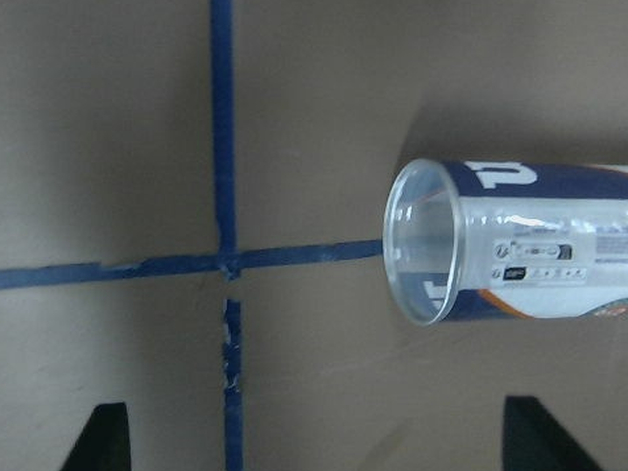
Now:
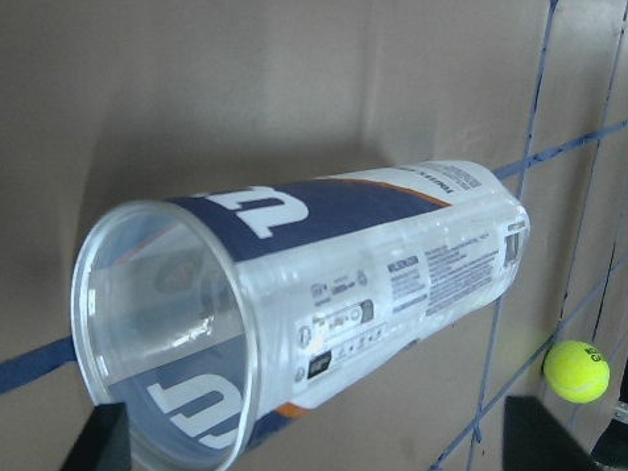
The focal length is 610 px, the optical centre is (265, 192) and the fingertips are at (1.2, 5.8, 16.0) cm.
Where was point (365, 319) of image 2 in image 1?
[562, 257]
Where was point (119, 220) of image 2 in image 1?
[414, 171]
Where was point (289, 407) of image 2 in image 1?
[489, 295]
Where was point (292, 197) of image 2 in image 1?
[530, 170]
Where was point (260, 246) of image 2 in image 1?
[481, 191]
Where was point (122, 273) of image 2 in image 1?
[419, 208]
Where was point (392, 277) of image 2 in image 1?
[599, 236]
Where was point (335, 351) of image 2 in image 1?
[530, 270]
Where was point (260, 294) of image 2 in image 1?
[471, 218]
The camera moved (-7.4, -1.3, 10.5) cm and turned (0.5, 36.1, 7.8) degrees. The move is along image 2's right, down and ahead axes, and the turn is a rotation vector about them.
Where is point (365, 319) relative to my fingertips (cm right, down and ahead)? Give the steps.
In image 1: (562, 257)
Lens distortion: small
Without the rotation = (562, 257) rotated by (-0.5, -36.1, -7.8) degrees = (163, 245)
Parallax in x = 163 − 365 = -202 px
Pixels from centre = 163 − 265 = -102 px
Depth = (focal length × move right − pixels from centre × move ahead) ÷ parallax = (610 × (-7.4) − (-102) × 10.5) ÷ (-202) = (-4514 − (-1071)) ÷ (-202) = -3443 ÷ (-202) = 17.0 cm
Right of the camera = (x − centre x) × depth ÷ focal length = (365 − 265) × 17.0 ÷ 610 = 2.8 cm
Down from the camera = (y − centre y) × depth ÷ focal length = (319 − 192) × 17.0 ÷ 610 = 3.5 cm
Offset = (right, down, depth) − fingertips = (2.8, 3.5, 17.0) − (1.2, 5.8, 16.0) = (1.6, -2.3, 1.0) cm
Would closing now pinch that exact spot? no
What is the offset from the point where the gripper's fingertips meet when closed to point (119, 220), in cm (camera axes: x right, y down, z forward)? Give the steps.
In image 1: (414, 171)
Lens distortion: small
Without the rotation = (414, 171) rotated by (-0.5, -36.1, -7.8) degrees = (11, 182)
Parallax in x = 11 − 119 = -108 px
Pixels from centre = 11 − 265 = -254 px
Depth = (focal length × move right − pixels from centre × move ahead) ÷ parallax = (610 × (-7.4) − (-254) × 10.5) ÷ (-108) = (-4514 − (-2667)) ÷ (-108) = -1847 ÷ (-108) = 17.1 cm
Right of the camera = (x − centre x) × depth ÷ focal length = (119 − 265) × 17.1 ÷ 610 = -4.1 cm
Down from the camera = (y − centre y) × depth ÷ focal length = (220 − 192) × 17.1 ÷ 610 = 0.8 cm
Offset = (right, down, depth) − fingertips = (-4.1, 0.8, 17.1) − (1.2, 5.8, 16.0) = (-5.3, -5.0, 1.1) cm
Would closing now pinch that exact spot? no
